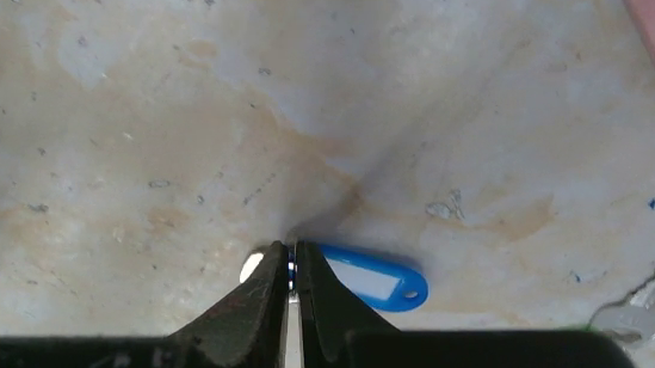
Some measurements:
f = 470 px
so is the bare metal key near <634, 320> left of the tool tip or what
no
